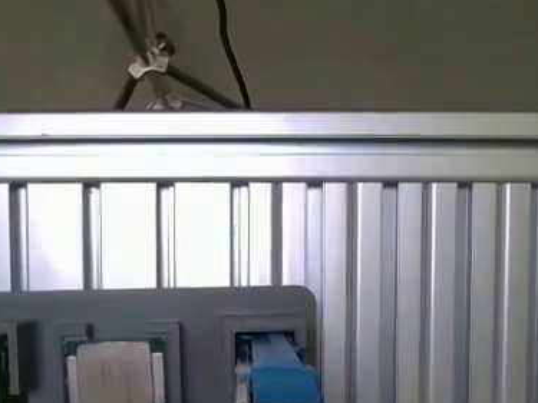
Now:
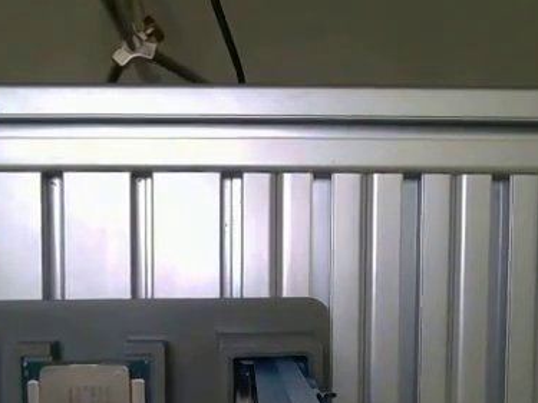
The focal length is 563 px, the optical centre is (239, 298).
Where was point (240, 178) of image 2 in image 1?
[247, 187]
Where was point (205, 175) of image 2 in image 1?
[218, 185]
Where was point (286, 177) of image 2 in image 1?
[285, 186]
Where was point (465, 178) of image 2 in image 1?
[436, 186]
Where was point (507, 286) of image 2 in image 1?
[471, 277]
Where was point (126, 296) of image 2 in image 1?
[152, 285]
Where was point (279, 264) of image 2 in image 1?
[279, 258]
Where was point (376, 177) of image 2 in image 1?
[360, 185]
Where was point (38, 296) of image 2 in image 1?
[79, 286]
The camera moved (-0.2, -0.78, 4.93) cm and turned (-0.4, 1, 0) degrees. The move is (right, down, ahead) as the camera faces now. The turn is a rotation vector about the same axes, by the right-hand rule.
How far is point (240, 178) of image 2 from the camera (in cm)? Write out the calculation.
Match in image 1: (247, 187)
Lens distortion: small
Corrected for the turn = (247, 187) rotated by (0.4, -1, 0) degrees = (237, 183)
Parallax in y = 183 - 178 = 5 px, too small to triangulate
Estimated depth ~ 24.9 cm
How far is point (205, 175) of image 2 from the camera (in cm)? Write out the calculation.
Match in image 1: (218, 185)
Lens distortion: small
Corrected for the turn = (218, 185) rotated by (0.4, -1, 0) degrees = (208, 181)
Parallax in y = 181 - 175 = 6 px, too small to triangulate
Estimated depth ~ 24.7 cm
